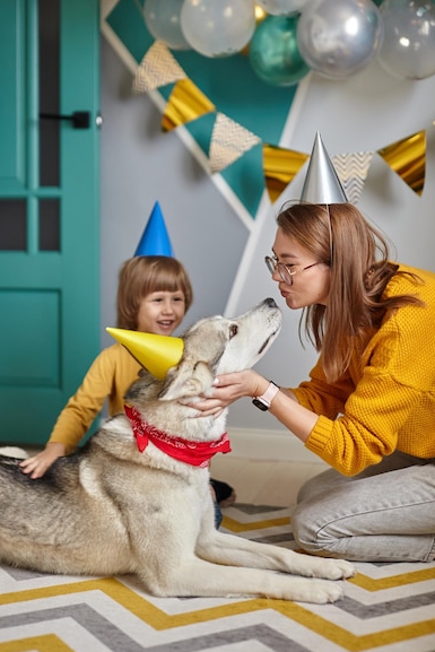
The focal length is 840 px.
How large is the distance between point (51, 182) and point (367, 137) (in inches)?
56.4

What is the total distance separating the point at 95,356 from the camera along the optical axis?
381 centimetres

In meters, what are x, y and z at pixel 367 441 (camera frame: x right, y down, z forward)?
(0.40, 0.30, 2.21)

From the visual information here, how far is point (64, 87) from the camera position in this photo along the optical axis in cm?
374

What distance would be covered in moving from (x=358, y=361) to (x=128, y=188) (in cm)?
181

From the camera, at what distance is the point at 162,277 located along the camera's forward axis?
9.73 ft

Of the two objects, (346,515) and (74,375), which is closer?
(346,515)

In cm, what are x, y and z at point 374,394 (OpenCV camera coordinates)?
(41, 18, 221)

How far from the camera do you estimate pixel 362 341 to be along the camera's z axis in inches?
93.7

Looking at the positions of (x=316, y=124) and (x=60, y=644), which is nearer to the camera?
(x=60, y=644)

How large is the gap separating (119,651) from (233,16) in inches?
92.6

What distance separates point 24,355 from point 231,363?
75.5 inches

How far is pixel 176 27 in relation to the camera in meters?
3.42

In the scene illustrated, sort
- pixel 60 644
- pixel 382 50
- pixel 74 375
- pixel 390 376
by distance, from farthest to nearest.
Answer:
pixel 74 375, pixel 382 50, pixel 390 376, pixel 60 644

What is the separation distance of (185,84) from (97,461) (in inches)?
78.1

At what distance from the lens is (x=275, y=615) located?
2.01 meters

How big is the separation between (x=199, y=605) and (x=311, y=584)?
28 cm

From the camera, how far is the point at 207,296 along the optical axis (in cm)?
383

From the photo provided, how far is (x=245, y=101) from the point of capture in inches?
146

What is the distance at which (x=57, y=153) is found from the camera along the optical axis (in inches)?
151

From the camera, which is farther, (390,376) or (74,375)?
(74,375)

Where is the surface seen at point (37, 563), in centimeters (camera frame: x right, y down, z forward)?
(-49, 64, 228)

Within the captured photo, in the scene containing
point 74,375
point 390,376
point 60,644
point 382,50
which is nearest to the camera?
point 60,644
